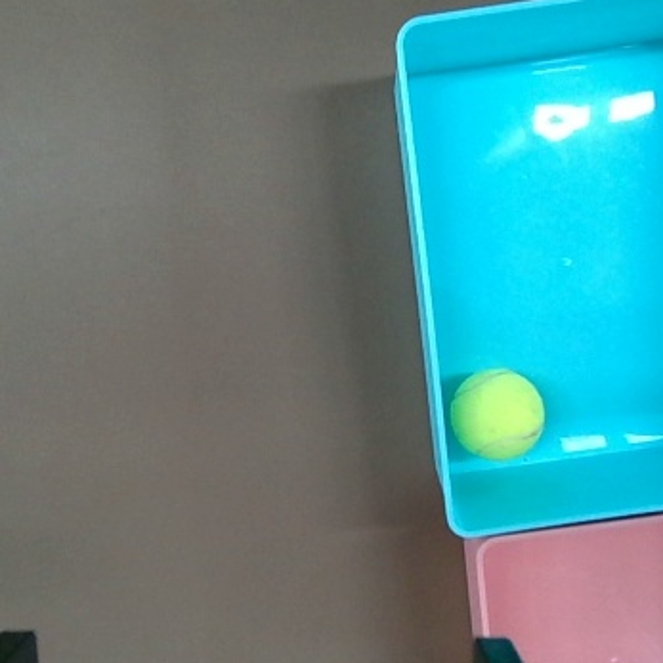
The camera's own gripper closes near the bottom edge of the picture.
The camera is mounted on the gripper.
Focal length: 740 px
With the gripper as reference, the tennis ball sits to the right.
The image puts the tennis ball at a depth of 0.508 m.
